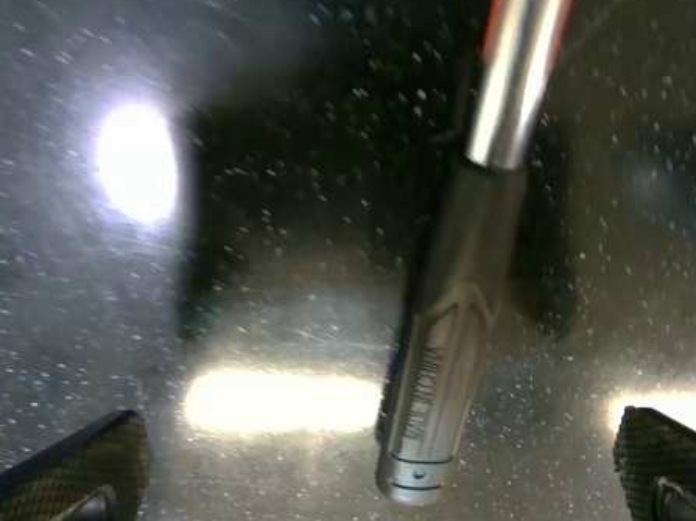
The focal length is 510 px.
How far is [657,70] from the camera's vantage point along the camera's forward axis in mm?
83

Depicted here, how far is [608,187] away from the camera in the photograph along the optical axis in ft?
0.303

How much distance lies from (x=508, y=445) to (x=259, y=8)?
0.109 metres

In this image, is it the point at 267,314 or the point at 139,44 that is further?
the point at 267,314

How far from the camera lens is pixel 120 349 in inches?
4.48

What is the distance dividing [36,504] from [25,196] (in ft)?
0.183

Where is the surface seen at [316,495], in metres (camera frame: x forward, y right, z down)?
(0.133, -0.008, 0.061)

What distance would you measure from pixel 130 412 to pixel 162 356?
0.066 ft

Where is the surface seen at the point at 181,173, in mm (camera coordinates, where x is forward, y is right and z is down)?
(95, -30, -16)

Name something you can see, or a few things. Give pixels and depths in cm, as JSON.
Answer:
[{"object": "tabletop", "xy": [28, 321], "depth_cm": 11.1}]

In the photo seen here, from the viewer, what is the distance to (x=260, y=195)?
96mm

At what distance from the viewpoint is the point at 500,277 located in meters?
0.098

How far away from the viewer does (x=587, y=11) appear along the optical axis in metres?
0.079

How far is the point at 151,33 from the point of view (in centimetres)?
8.4

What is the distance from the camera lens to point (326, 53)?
85 millimetres

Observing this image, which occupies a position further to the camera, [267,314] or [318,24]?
[267,314]

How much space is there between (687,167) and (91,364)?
0.422 feet
